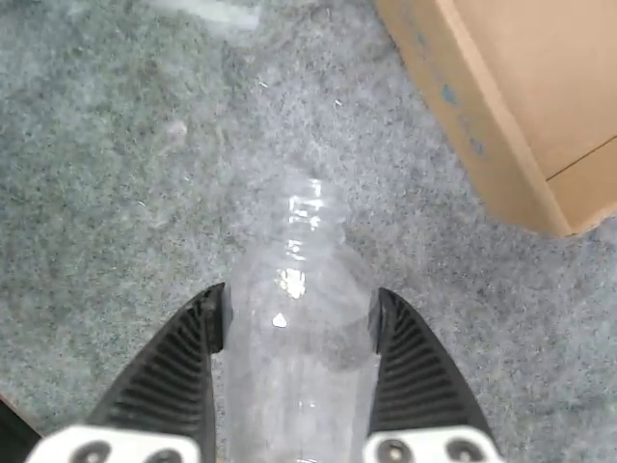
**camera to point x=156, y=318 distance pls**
204 millimetres.

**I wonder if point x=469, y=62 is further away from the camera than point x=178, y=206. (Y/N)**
N.

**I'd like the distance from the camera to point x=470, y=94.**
149 millimetres.

